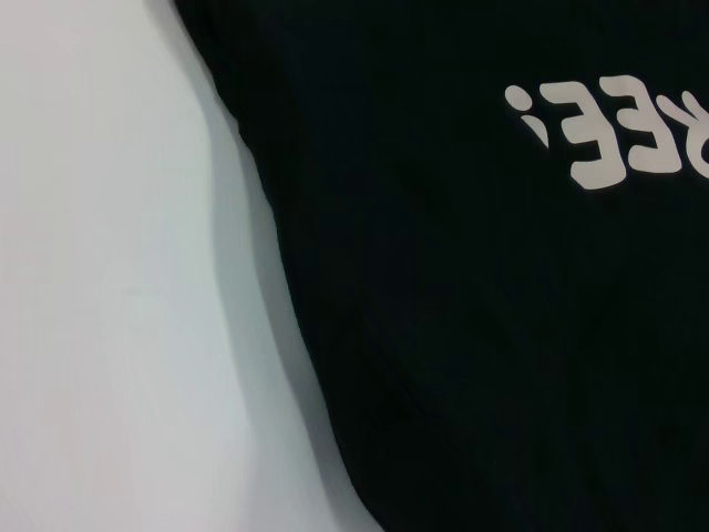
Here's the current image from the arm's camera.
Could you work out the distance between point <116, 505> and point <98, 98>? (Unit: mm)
About 124 mm, straight-line.

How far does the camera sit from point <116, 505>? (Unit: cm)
Roughly 18.1 cm from the viewpoint.

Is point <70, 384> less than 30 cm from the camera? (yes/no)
Yes.

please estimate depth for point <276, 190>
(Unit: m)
Close to 0.227 m.

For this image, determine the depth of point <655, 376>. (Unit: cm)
Maybe 26.2 cm.

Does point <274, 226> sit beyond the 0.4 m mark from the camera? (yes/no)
No.

